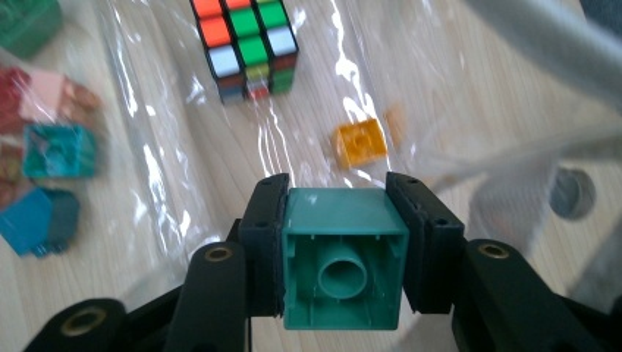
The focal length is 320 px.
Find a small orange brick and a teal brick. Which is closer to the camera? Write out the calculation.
Small orange brick: at (360, 141), depth ~ 24.1 cm
Teal brick: at (342, 257), depth ~ 8.5 cm
Depths: 8.5 < 24.1
Closer to the camera: teal brick
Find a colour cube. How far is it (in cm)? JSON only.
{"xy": [245, 44], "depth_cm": 19.2}
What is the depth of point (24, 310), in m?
0.21
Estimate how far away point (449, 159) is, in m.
0.27
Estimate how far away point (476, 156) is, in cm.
27.4
